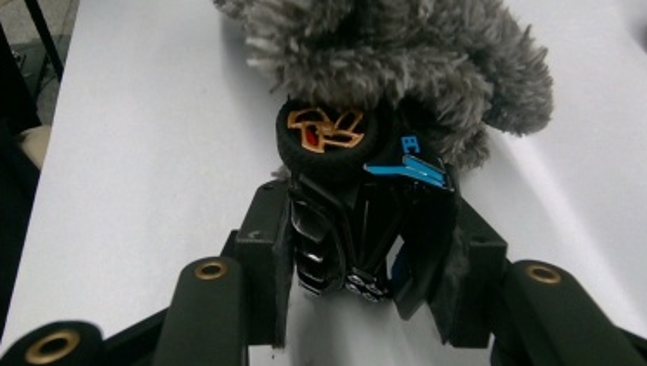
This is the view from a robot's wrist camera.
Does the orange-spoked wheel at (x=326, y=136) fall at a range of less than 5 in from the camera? Yes
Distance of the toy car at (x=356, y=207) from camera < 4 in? Yes
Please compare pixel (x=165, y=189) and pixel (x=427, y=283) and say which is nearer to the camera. Pixel (x=427, y=283), I think.
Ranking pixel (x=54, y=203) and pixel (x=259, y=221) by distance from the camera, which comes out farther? Pixel (x=54, y=203) sits farther back.
